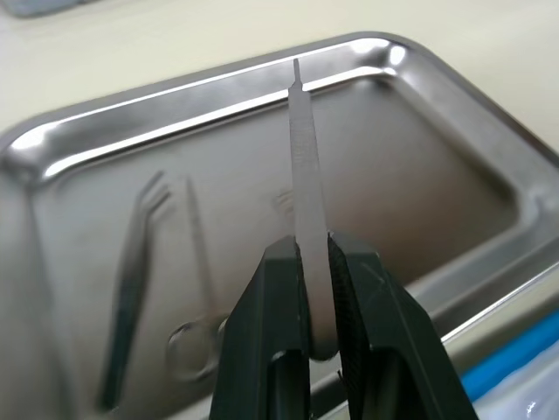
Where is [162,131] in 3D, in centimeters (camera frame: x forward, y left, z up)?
(23.3, 8.1, 5.3)

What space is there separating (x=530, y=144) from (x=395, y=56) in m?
0.13

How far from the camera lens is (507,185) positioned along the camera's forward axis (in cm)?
22.5

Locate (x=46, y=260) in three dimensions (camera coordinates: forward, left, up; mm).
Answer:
(176, 122, -26)

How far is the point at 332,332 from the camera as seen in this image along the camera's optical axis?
76mm

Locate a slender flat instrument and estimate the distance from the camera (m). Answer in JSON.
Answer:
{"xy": [301, 157], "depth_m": 0.112}

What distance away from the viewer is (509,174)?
0.23 meters

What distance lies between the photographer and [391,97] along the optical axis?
27.9 cm

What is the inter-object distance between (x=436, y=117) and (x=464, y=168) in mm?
50

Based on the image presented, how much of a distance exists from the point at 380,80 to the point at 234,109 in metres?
0.13

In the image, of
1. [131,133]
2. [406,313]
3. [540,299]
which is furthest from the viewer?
[131,133]

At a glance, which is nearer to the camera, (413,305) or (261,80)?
(413,305)

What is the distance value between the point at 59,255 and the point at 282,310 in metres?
0.16

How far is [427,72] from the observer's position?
0.889ft

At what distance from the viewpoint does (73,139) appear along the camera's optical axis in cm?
21.8

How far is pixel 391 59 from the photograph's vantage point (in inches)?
11.29

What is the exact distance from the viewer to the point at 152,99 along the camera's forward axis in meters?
0.22

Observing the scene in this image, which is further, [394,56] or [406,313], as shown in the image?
[394,56]
